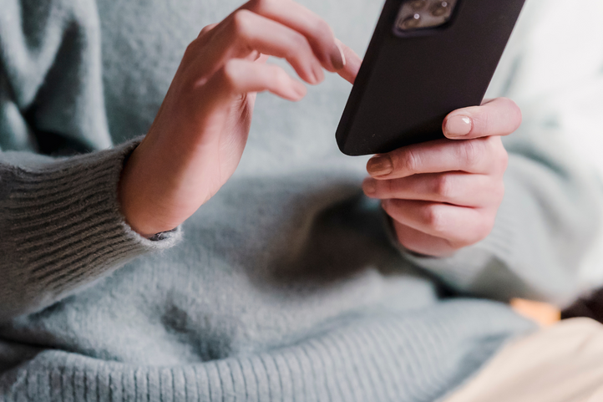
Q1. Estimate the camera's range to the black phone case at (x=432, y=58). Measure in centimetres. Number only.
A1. 40

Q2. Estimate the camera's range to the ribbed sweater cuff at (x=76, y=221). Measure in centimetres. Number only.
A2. 44

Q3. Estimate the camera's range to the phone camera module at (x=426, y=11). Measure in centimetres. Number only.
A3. 37

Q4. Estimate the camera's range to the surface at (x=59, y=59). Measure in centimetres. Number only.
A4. 56

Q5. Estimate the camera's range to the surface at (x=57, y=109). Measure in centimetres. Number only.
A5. 57

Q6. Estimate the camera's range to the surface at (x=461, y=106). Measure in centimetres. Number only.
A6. 43

